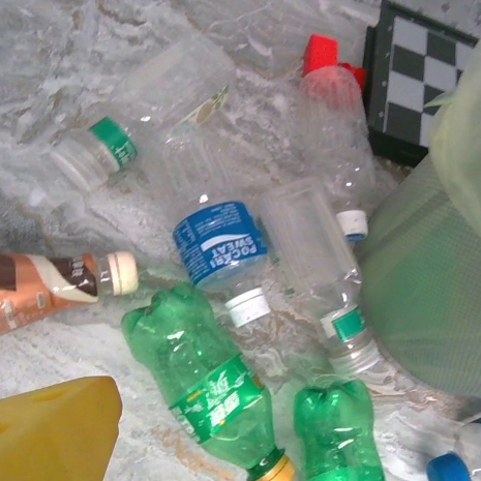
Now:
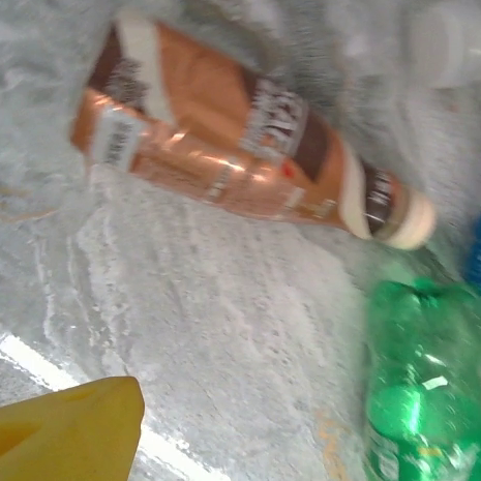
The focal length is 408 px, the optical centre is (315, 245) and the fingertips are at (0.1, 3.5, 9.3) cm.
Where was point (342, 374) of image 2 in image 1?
[156, 394]
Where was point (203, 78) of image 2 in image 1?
out of view
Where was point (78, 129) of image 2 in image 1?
out of view
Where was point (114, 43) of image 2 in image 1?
out of view
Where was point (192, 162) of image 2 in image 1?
out of view
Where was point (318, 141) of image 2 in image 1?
[8, 264]
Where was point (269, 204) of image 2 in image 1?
[0, 320]
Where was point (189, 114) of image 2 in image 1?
out of view
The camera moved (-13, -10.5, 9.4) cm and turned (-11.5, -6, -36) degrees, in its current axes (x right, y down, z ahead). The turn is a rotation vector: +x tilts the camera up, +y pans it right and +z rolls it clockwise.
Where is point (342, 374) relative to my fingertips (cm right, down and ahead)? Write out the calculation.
In image 1: (156, 394)
Lens distortion: small
Without the rotation = (156, 394) rotated by (11.5, 6, 36) degrees = (176, 208)
Disparity in x = 176 − 342 = -166 px
Pixels from centre = 176 − 315 = -139 px
Depth = (focal length × move right − pixels from centre × move ahead) ÷ disparity = (408 × (-13) − (-139) × 9.4) ÷ (-166) = (-5304 − (-1306.6)) ÷ (-166) = -3997.4 ÷ (-166) = 24.1 cm
Right of the camera = (x − centre x) × depth ÷ focal length = (342 − 315) × 24.1 ÷ 408 = 1.6 cm
Down from the camera = (y − centre y) × depth ÷ focal length = (374 − 245) × 24.1 ÷ 408 = 7.6 cm
Offset = (right, down, depth) − fingertips = (1.6, 7.6, 24.1) − (0.1, 3.5, 9.3) = (1.5, 4.1, 14.8) cm
Between the fingers? no
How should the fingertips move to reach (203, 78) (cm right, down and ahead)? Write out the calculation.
In image 1: out of view, so can't triangulate
Estimated depth ≈ 14.4 cm
Right of the camera = (x − centre x) × depth ÷ focal length = (203 − 315) × 14.4 ÷ 408 = -4.0 cm
Down from the camera = (y − centre y) × depth ÷ focal length = (78 − 245) × 14.4 ÷ 408 = -5.9 cm
Offset = (right, down, depth) − fingertips = (-4.0, -5.9, 14.4) − (0.1, 3.5, 9.3) = (-4.1, -9.4, 5.1) cm
Between the fingers? no
